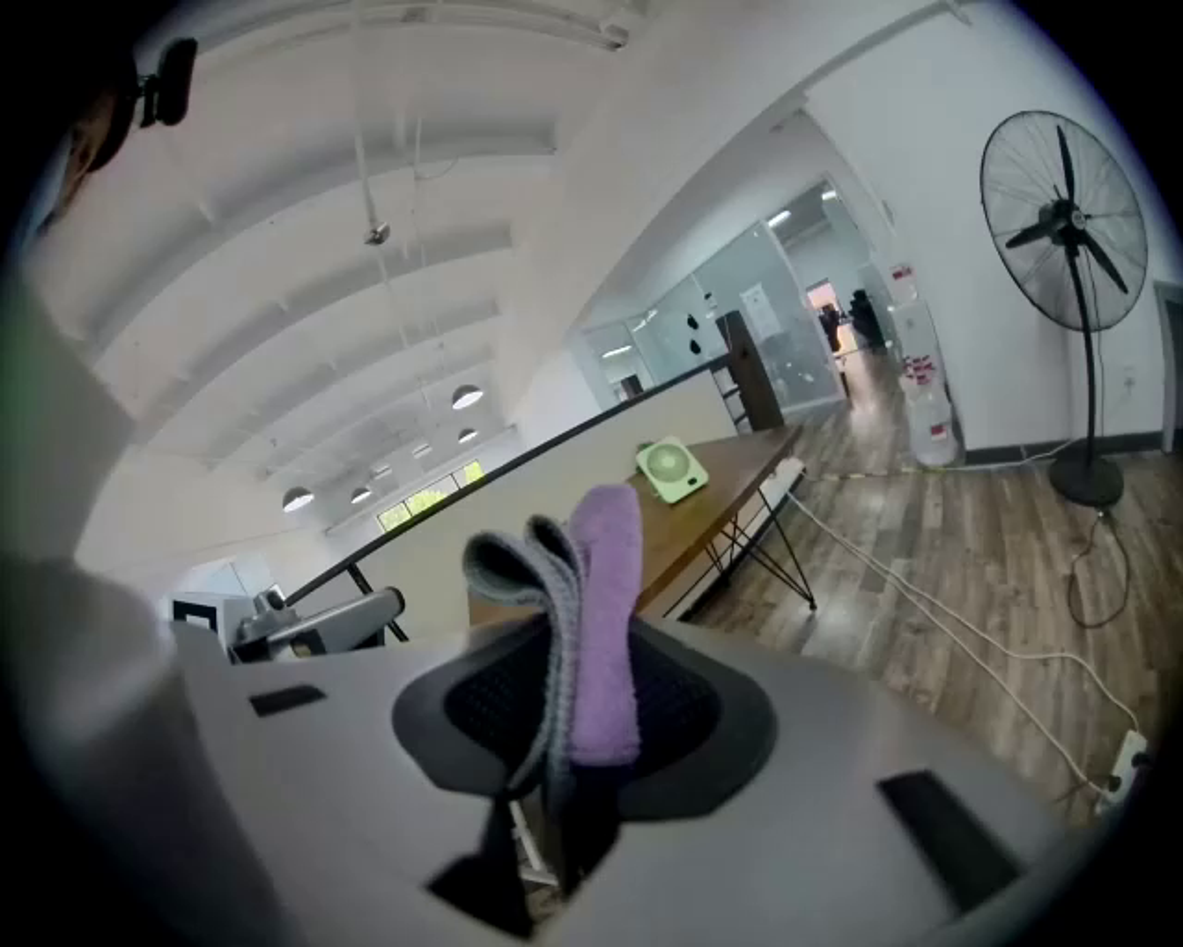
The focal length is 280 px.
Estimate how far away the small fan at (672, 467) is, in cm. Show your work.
Physical size ≈ 12.7 cm
Endpoints: (651, 481), (692, 455)
Size in the image = sqrt((692 - 651)^2 + (481 - 455)^2) = 49 px
Distance = focal length * physical size / size in the image = 280 * 12.7 / 49 = 72.6 cm
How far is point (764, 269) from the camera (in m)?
2.63
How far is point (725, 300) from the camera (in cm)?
323.4
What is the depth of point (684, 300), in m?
3.68
